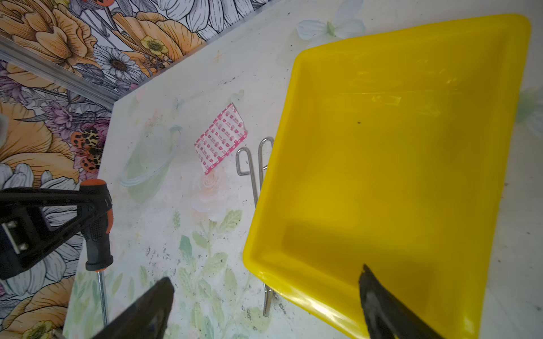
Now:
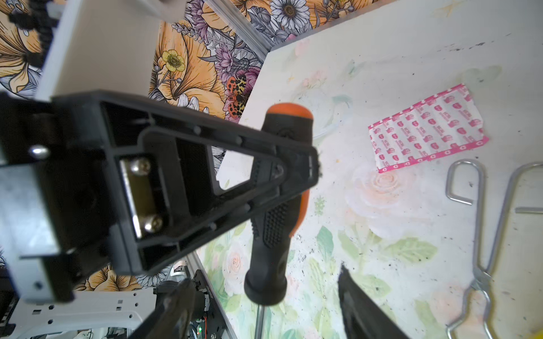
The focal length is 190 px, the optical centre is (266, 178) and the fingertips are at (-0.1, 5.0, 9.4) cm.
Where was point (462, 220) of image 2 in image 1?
[247, 186]
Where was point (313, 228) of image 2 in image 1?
[176, 241]
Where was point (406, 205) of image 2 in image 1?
[223, 191]
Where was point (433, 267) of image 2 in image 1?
[242, 224]
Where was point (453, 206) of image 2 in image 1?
[242, 179]
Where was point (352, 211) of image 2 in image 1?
[197, 212]
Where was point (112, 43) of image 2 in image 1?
out of view
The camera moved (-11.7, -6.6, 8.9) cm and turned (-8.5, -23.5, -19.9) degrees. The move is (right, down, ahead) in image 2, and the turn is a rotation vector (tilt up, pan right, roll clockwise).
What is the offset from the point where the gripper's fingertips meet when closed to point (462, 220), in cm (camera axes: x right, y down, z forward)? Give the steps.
Same point in image 1: (247, 186)
Lens distortion: small
Corrected for the turn = (247, 186) rotated by (8.5, 23.5, 19.9) degrees = (329, 164)
Shift in x = 329 - 462 = -133 px
Pixels from centre = 329 - 266 = 63 px
Depth = (focal length * move right - pixels from centre * move ahead) / shift = (190 * (-11.7) - 63 * 8.9) / (-133) = (-2223 - 560.7) / (-133) = -2783.7 / (-133) = 20.9 cm
Right of the camera: about 21.6 cm
Down from the camera: about 4.3 cm
From the fingertips = (right, down, depth) - fingertips = (21.6, 4.3, 20.9) - (-0.1, 5.0, 9.4) = (21.7, -0.7, 11.5) cm
Is that point where the fingertips would close? no
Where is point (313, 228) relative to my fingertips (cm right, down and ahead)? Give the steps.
Same point in image 1: (176, 241)
Lens distortion: small
Corrected for the turn = (176, 241) rotated by (8.5, 23.5, 19.9) degrees = (251, 189)
Shift in x = 251 - 313 = -62 px
Pixels from centre = 251 - 266 = -15 px
Depth = (focal length * move right - pixels from centre * move ahead) / shift = (190 * (-11.7) - (-15) * 8.9) / (-62) = (-2223 - (-133.5)) / (-62) = -2089.5 / (-62) = 33.7 cm
Right of the camera: about 8.4 cm
Down from the camera: about 8.3 cm
From the fingertips = (right, down, depth) - fingertips = (8.4, 8.3, 33.7) - (-0.1, 5.0, 9.4) = (8.5, 3.3, 24.3) cm
Is that point where the fingertips would close? no
